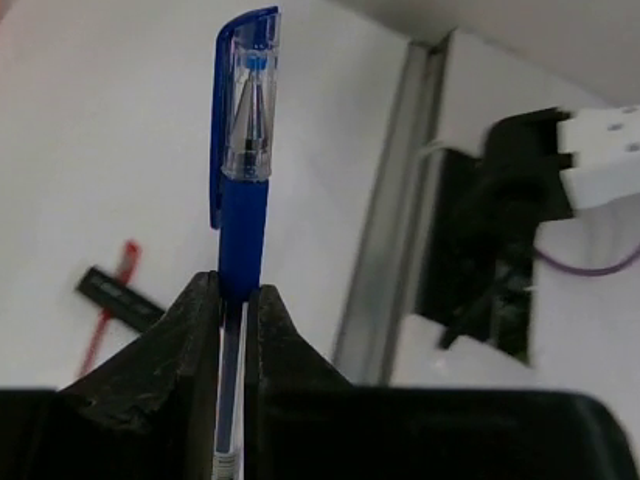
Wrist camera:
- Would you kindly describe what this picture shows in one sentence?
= A black gripper holds a capped blue pen upright above a pale surface, with a thin red item, a black item and some black and white equipment blurred in the background.
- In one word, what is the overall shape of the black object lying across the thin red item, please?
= Rectangular
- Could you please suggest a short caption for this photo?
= Gripper holding a blue pen
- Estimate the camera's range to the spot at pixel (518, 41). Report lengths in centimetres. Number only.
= 75.2
